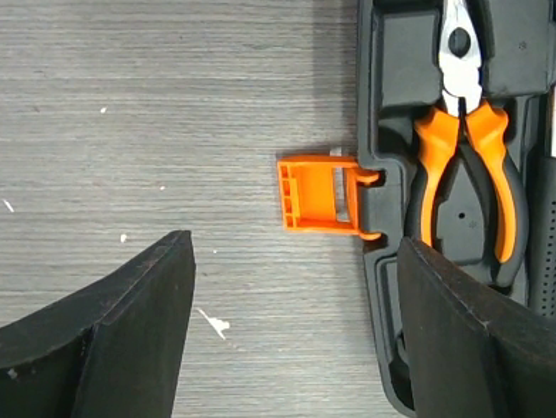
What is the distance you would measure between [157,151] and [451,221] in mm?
143

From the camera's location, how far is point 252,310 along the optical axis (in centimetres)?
30.0

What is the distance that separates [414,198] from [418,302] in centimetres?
13.5

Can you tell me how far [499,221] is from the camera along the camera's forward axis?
25.7 cm

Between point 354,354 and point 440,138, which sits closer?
point 440,138

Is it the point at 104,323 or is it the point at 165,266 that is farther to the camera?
the point at 165,266

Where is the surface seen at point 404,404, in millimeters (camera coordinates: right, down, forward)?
(66, 101, 289)

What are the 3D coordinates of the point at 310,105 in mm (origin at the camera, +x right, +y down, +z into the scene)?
(15, -48, 258)

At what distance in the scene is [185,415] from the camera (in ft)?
1.072

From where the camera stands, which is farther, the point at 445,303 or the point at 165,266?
the point at 165,266

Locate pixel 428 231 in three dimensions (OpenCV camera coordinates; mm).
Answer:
(70, 10, 255)

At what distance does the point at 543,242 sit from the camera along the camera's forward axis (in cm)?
26.3

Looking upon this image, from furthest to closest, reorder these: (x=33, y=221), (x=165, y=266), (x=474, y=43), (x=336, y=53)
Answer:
(x=33, y=221), (x=336, y=53), (x=474, y=43), (x=165, y=266)

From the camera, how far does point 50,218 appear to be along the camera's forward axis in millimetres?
277

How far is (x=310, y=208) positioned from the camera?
10.67 inches

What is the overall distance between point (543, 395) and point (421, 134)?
7.48 inches

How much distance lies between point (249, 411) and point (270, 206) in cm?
12.9

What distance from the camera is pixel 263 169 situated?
0.270 m

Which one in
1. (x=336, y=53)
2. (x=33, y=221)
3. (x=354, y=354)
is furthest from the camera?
(x=354, y=354)

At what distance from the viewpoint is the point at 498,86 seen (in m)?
0.228

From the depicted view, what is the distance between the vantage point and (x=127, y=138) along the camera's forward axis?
26.2 cm

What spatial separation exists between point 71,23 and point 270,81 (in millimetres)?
91

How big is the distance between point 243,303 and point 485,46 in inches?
6.84
